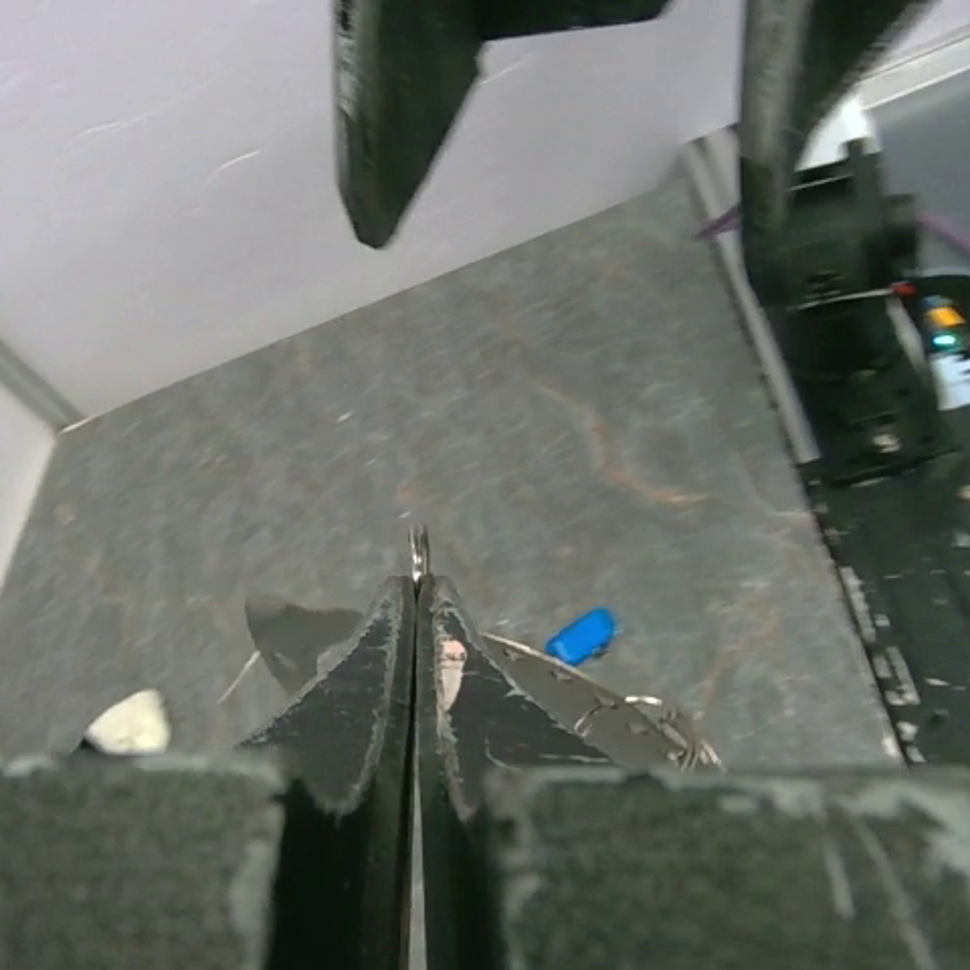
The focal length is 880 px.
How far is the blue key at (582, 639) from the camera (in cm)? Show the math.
Physical size ~ 3.9 cm
Edge pixels: (558, 657), (612, 619)
Apparent size = sqrt((612 - 558)**2 + (657 - 619)**2) = 66 px
Distance from the camera = focal length * physical size / apparent size = 880 * 3.9 / 66 = 52.0 cm
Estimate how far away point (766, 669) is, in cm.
46.0
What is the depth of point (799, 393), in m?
0.55
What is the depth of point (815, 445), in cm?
52.8
